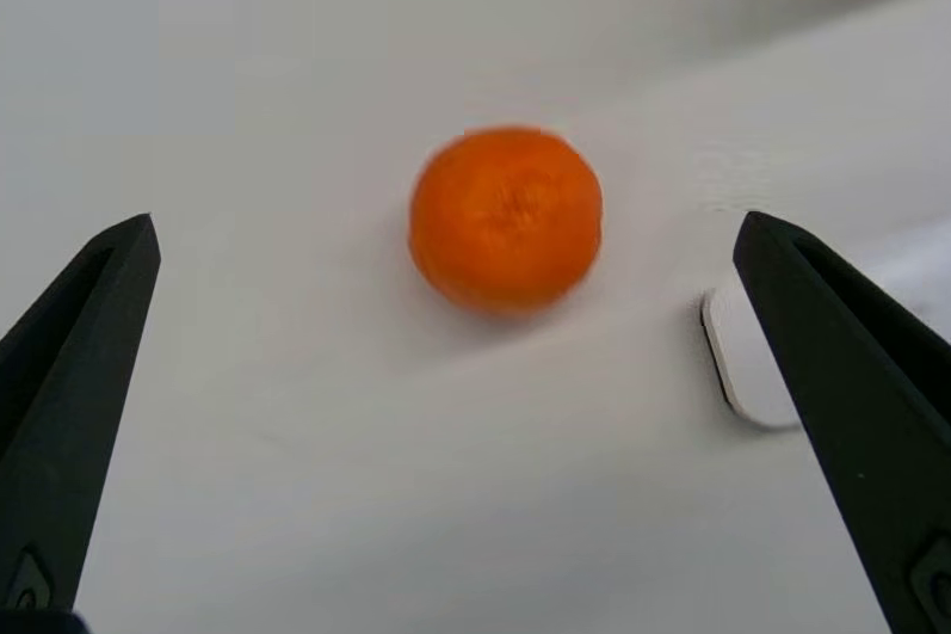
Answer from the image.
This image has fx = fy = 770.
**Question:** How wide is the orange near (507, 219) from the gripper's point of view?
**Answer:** 68 millimetres.

